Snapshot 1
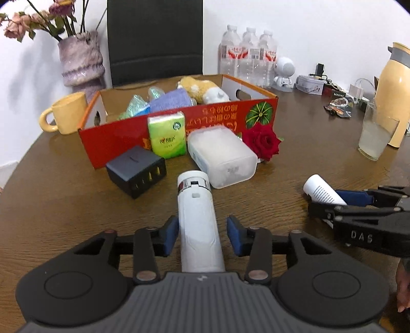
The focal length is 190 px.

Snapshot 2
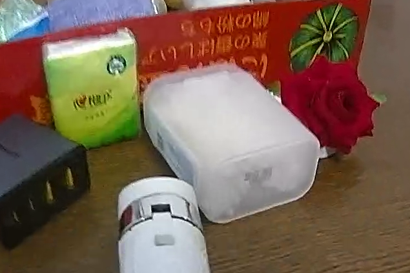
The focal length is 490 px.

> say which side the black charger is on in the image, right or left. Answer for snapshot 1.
left
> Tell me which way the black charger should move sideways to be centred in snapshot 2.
right
